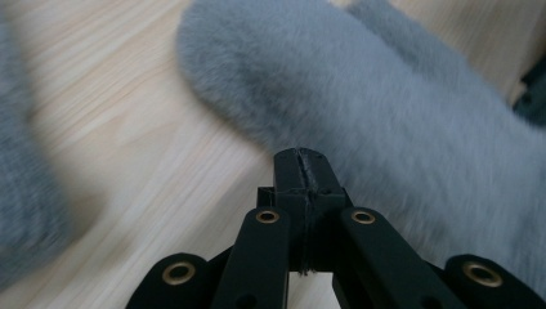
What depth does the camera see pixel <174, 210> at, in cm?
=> 11.7 cm
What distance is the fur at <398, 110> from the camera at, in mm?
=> 130 mm
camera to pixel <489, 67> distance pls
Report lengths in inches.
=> 6.4 in
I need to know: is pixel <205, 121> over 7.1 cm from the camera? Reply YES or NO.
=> YES
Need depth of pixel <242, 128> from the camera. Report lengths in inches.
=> 4.8 in
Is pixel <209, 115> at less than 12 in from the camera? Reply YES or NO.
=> YES
